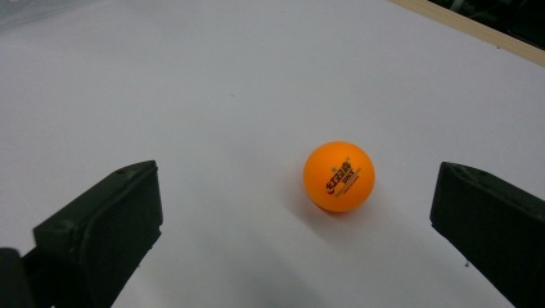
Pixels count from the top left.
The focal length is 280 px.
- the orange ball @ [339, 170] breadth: 0.037 m.
